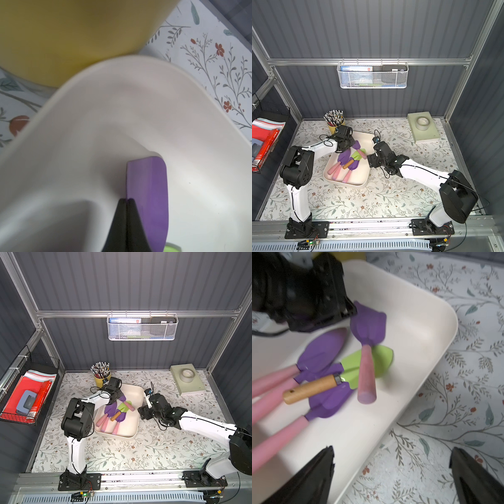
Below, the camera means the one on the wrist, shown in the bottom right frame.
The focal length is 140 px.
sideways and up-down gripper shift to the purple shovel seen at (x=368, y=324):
Left: 51 mm, up: 49 mm
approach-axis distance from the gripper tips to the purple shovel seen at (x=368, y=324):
220 mm
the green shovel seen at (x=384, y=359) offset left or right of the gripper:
Left: 20 mm
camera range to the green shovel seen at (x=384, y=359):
264 mm
